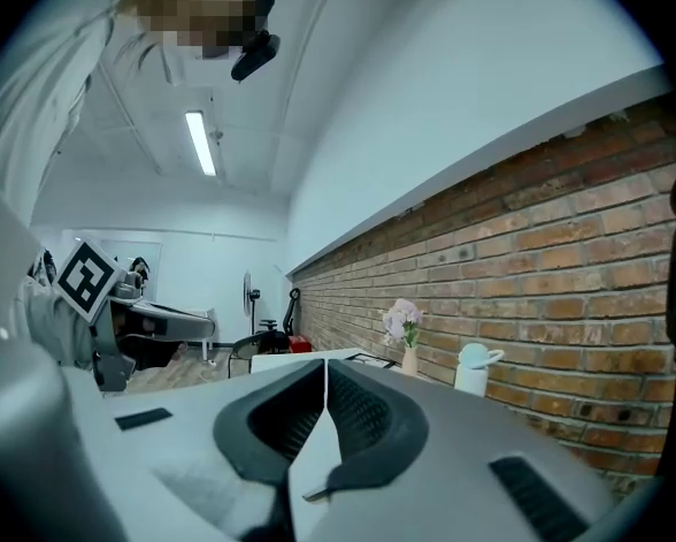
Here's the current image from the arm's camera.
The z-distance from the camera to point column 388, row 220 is 86.7cm.
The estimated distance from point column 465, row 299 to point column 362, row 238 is 71.0cm.
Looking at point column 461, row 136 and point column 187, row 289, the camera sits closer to point column 461, row 136.
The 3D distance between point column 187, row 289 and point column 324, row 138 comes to 311.9cm.
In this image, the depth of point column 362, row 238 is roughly 107.8cm.
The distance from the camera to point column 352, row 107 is 99.3cm.
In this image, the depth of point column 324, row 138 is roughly 155.6cm.
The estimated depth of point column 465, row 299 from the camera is 48.2cm.
